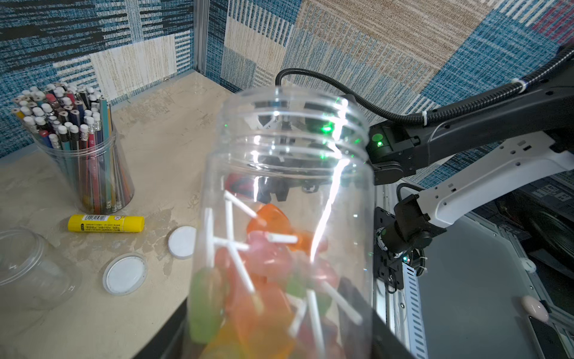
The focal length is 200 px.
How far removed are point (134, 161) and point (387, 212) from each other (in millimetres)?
642

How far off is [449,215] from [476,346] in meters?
0.283

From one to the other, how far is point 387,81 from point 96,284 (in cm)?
74.5

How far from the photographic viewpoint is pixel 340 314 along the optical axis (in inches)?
2.23

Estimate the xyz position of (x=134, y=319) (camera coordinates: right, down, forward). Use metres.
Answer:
(-0.200, 0.191, 0.282)

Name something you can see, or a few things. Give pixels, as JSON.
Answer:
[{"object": "jar", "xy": [285, 217]}]

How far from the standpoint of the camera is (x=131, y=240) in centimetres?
33.7

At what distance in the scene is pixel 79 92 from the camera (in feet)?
0.819

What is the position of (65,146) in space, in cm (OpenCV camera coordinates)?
(-24.9, -3.0, 23.6)

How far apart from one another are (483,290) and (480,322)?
0.317 feet

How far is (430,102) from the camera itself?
55.5 cm

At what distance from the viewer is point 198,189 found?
0.434 m

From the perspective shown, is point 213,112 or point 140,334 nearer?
point 140,334

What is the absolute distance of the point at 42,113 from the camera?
0.219m

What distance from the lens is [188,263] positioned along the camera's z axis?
34.5cm

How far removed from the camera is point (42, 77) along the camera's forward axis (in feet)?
1.233

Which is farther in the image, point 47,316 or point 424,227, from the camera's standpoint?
point 424,227
